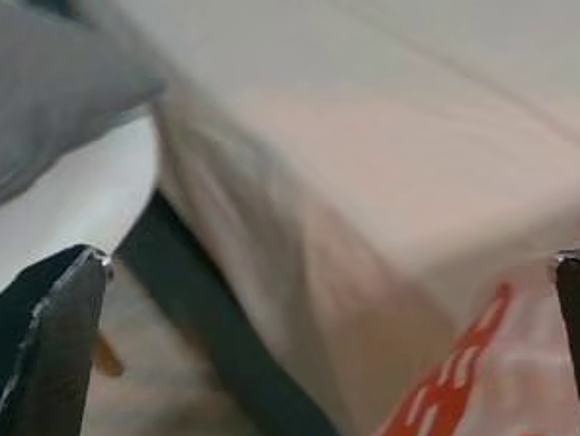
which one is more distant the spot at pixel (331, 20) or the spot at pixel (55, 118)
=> spot at pixel (331, 20)
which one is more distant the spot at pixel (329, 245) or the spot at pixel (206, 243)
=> spot at pixel (206, 243)
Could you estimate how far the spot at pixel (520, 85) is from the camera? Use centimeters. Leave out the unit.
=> 79.0
